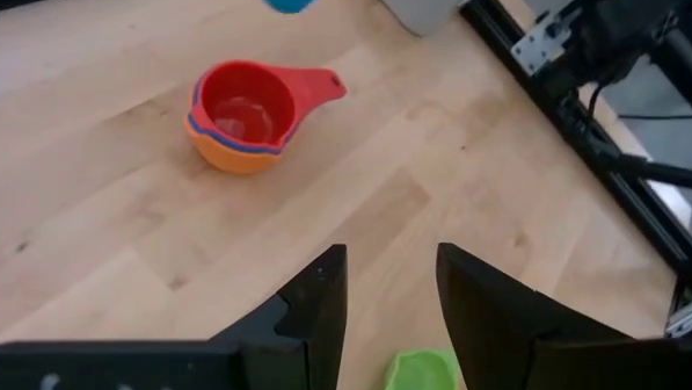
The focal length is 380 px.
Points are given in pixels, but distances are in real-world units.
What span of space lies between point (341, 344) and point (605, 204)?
1.952 ft

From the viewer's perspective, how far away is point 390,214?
37.8 cm

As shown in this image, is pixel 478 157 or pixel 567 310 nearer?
pixel 567 310

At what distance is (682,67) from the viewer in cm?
73.7

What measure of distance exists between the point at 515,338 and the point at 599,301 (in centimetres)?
51.5

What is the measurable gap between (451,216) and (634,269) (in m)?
0.328

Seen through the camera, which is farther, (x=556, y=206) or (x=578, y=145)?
(x=578, y=145)

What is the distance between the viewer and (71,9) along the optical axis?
0.315 m

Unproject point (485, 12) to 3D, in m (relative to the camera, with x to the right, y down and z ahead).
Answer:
(0.209, -0.273, 0.553)

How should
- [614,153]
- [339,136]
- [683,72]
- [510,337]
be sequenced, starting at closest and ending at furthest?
[510,337] → [339,136] → [614,153] → [683,72]

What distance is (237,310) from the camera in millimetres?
289

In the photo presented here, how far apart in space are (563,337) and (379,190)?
328 mm

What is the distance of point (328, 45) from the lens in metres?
0.422

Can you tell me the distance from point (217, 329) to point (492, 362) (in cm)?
25.1

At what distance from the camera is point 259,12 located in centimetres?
39.7

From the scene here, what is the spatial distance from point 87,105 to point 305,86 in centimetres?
17.0

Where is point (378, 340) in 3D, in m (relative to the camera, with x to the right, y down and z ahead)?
(0.029, 0.128, 0.327)

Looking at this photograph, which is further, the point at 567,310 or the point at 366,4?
the point at 366,4

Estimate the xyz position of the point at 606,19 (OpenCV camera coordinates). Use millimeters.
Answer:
(323, -217, 450)

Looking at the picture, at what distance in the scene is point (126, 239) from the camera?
0.903 feet

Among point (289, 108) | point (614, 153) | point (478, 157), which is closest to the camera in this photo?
point (289, 108)

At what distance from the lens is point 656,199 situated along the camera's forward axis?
56.9 centimetres

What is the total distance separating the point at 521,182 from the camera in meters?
0.479
